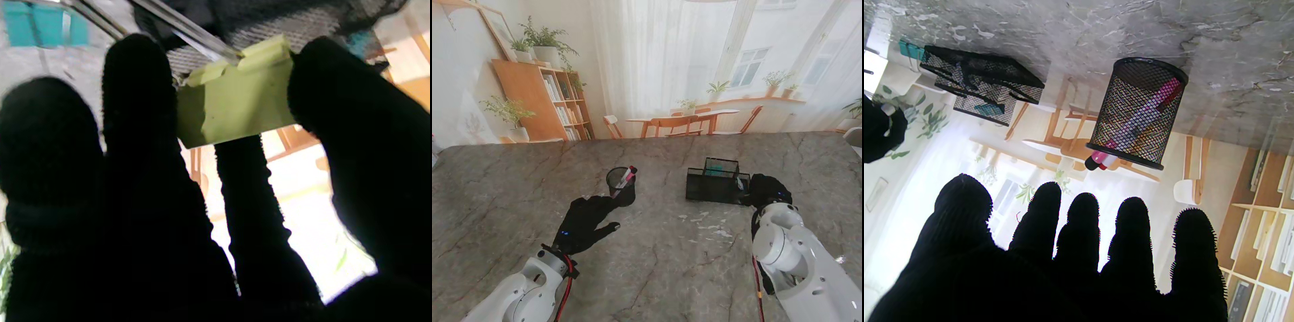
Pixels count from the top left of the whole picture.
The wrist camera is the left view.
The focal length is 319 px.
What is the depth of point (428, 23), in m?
0.426
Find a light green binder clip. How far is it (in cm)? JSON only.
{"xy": [237, 99], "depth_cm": 11.0}
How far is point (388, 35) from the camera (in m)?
0.428
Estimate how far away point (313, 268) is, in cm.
40.4
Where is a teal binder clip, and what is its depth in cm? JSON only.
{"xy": [45, 23], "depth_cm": 20.8}
